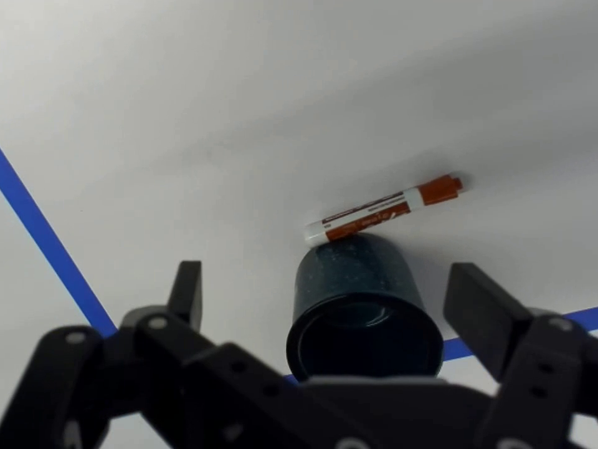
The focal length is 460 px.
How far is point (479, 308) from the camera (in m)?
0.138
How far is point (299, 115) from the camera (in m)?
0.328
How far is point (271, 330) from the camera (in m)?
0.421
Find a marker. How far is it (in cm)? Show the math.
Pixel: (373, 214)
Endpoints: (304, 237), (462, 182)
Span in pixels = √((462 − 304)² + (237 − 182)²) = 167 px
True span ≈ 12.1 cm
Depth = focal length × true span ÷ span in pixels = 460 × 12.1 ÷ 167 = 33.3 cm
